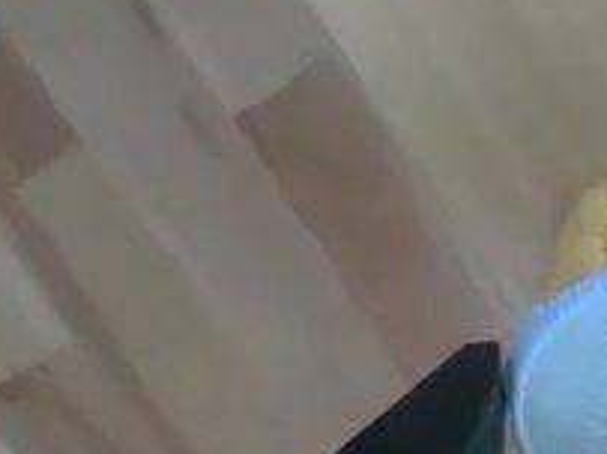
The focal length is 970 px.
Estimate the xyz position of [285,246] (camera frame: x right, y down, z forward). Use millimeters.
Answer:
(-4, 6, 319)

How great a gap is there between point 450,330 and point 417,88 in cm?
17.1

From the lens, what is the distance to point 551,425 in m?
0.093

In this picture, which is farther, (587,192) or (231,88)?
(231,88)

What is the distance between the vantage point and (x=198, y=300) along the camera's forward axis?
1.085 ft

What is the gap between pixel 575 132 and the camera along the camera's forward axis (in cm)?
14.8

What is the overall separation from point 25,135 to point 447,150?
0.677ft

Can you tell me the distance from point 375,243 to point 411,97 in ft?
0.525

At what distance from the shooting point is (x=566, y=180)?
151 mm

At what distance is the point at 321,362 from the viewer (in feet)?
1.069

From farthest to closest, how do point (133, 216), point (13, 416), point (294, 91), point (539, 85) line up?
point (13, 416) → point (133, 216) → point (294, 91) → point (539, 85)

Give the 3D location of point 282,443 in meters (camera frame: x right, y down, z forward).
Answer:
(-0.005, 0.072, 0.337)

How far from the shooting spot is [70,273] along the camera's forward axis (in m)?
0.339

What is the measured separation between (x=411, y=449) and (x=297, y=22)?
9.32 inches

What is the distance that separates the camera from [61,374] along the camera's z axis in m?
0.349

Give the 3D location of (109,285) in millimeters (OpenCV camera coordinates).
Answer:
(-60, 19, 337)

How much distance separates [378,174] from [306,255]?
3.5 centimetres

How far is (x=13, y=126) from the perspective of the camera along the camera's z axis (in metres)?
0.331

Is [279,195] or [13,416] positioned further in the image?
[13,416]

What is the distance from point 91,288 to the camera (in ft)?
1.111

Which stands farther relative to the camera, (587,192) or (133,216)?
(133,216)

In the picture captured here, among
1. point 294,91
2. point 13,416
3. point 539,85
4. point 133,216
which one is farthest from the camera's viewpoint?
point 13,416

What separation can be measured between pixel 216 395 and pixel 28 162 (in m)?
0.095
